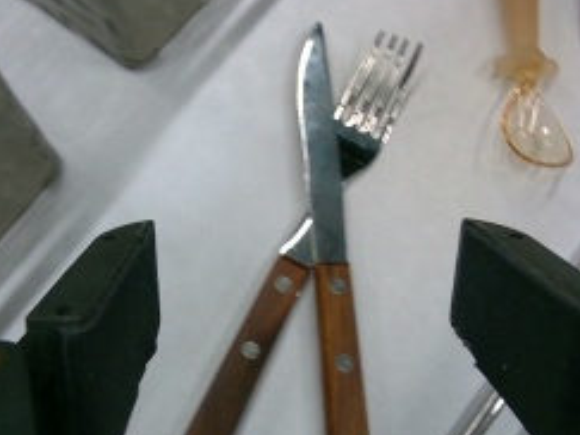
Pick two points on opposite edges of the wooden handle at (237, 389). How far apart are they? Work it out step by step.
Real span ≈ 1.3 cm
Opposite edges: (216, 379), (250, 396)
Span in pixels = √((250 − 216)² + (396 − 379)²) = 38 px
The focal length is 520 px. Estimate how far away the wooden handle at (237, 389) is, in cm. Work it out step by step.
Distance = focal length × real span / span in pixels = 520 × 1.3 / 38 = 17.8 cm
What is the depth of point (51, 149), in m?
0.201
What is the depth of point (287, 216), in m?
0.210
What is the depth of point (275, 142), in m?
0.220
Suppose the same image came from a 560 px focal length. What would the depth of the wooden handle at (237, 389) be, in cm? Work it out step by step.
Distance = focal length × real span / span in pixels = 560 × 1.3 / 38 = 19.2 cm
